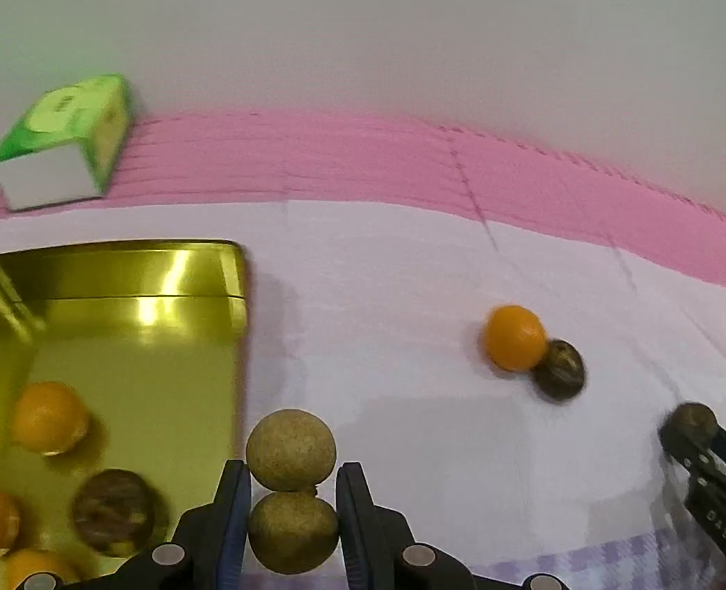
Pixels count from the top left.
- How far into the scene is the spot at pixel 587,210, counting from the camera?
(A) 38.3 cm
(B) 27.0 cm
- (A) 38.3 cm
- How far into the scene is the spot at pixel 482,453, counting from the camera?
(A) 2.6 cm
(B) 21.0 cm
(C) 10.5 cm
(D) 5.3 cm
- (B) 21.0 cm
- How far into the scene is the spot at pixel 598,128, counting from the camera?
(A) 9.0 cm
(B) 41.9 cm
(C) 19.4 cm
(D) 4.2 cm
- (B) 41.9 cm
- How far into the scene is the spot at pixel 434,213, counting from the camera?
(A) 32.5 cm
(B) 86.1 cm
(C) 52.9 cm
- (A) 32.5 cm
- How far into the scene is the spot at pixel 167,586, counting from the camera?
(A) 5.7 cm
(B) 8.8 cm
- (A) 5.7 cm
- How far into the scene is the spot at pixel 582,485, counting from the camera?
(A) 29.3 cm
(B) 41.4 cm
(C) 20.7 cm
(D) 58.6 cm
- (C) 20.7 cm
